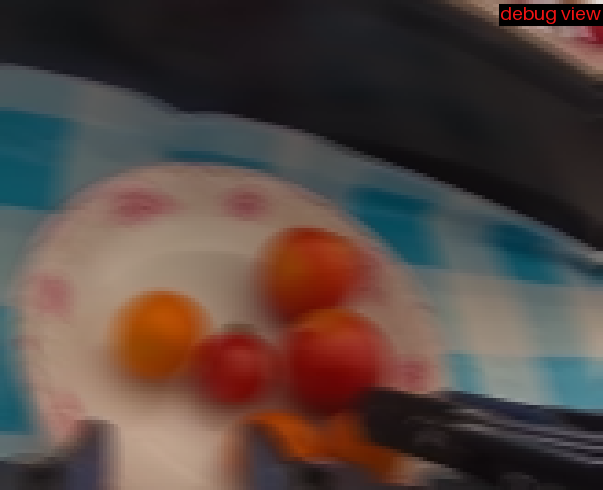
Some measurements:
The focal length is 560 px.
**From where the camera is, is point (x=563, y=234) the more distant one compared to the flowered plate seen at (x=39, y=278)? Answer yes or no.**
Yes.

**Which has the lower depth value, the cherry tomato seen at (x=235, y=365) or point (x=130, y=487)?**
point (x=130, y=487)

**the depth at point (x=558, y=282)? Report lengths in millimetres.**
Point (x=558, y=282) sits about 384 mm away.

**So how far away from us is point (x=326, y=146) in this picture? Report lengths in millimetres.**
313 mm from the camera.

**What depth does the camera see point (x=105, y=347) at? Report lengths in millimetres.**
Maybe 211 mm.

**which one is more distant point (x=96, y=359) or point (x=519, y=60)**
Point (x=519, y=60) is farther.

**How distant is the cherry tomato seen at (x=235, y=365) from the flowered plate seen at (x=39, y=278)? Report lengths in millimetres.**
The distance is about 81 mm.

